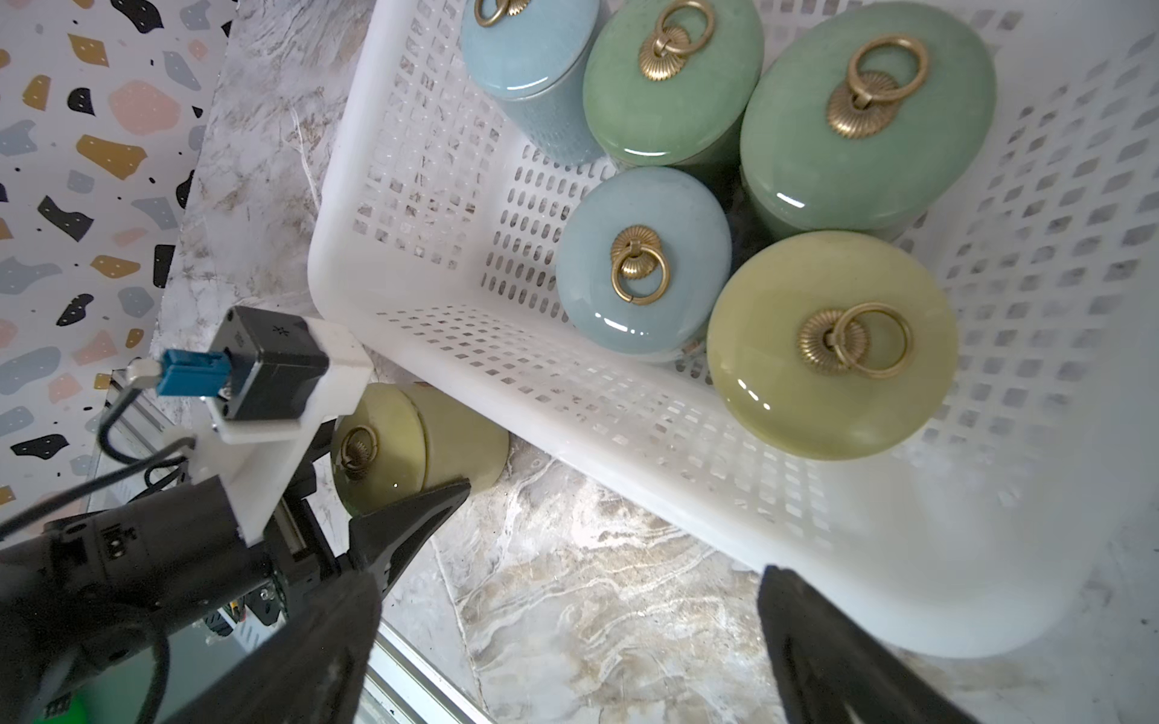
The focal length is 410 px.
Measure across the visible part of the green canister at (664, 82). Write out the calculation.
Physical span ≈ 7.4 cm
Edge pixels: (588, 64), (747, 102)
Span in the image = √((747 − 588)² + (102 − 64)²) = 163 px
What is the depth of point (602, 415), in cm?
19.2
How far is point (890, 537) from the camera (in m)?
0.155
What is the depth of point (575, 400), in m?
0.199
